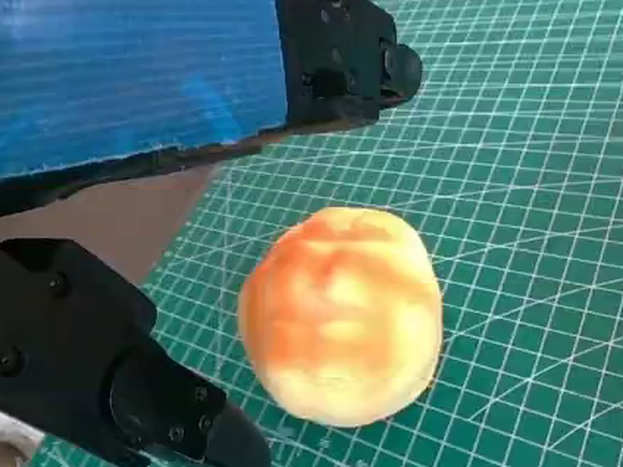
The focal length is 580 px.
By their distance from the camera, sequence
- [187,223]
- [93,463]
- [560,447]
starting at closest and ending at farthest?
[560,447], [93,463], [187,223]

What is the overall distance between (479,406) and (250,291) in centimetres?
8.7

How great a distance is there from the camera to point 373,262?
0.189 meters

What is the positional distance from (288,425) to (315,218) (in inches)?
3.07

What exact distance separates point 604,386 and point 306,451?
10.1 cm

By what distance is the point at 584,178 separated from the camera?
0.753 feet

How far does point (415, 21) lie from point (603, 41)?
10.1 centimetres

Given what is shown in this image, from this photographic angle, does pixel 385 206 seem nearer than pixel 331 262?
No

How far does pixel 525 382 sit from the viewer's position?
19.3cm

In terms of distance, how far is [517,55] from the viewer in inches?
11.11

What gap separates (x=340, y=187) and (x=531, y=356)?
11.8cm

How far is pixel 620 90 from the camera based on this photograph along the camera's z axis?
0.248 metres

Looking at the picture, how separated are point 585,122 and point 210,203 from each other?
0.179 metres

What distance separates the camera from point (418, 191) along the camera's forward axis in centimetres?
25.7

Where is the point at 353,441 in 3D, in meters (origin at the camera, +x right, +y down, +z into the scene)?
(0.015, 0.073, 0.202)

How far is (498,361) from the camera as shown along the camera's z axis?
7.89 inches

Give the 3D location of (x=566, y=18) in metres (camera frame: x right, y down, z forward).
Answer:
(0.122, -0.104, 0.284)

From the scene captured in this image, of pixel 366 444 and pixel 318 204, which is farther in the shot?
pixel 318 204

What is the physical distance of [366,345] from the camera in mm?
178

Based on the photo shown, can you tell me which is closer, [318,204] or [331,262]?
[331,262]

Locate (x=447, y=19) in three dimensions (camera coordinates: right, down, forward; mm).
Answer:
(73, -116, 318)

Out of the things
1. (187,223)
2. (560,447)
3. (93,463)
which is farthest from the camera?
(187,223)

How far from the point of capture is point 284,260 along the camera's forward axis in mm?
200
